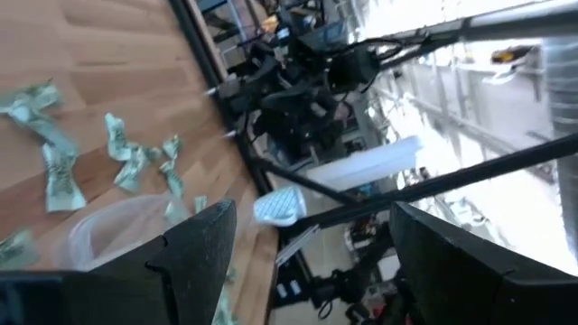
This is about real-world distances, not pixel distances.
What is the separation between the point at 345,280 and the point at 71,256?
76.1 cm

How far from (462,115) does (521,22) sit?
2.295 m

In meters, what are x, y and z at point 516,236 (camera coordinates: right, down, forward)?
(2.636, 0.830, 3.388)

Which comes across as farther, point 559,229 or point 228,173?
point 559,229

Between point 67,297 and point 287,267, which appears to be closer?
point 67,297

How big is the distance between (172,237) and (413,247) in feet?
0.238

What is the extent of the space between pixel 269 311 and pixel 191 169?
12.93 inches

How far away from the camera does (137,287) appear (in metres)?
0.051

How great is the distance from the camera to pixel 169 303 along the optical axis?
62mm

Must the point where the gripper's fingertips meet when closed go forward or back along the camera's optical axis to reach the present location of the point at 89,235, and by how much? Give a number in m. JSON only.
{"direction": "forward", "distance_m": 0.160}

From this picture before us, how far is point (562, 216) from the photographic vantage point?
2.303 meters

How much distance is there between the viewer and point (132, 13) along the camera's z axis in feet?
1.537

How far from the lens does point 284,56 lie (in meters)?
0.495

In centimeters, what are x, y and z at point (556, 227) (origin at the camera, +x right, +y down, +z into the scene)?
(257.3, 59.9, 280.2)

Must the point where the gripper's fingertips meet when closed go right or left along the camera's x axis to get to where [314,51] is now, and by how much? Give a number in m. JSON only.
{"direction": "right", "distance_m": 0.027}

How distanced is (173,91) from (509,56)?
3.324 metres

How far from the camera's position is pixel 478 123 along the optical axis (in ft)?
12.413

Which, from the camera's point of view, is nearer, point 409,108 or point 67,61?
point 67,61

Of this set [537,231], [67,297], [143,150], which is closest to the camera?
[67,297]

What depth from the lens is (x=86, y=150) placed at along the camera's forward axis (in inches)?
11.78

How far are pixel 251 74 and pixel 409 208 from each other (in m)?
0.489

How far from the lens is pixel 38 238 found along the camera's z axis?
23.0 centimetres

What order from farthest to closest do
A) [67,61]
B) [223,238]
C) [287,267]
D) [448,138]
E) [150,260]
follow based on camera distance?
[448,138] → [287,267] → [67,61] → [223,238] → [150,260]

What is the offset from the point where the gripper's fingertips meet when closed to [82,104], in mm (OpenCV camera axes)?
(-237, -85, 205)

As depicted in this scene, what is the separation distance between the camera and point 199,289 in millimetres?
76

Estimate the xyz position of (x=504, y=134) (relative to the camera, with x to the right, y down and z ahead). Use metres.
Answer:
(2.449, -0.348, 3.324)

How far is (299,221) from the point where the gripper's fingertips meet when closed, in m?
0.705
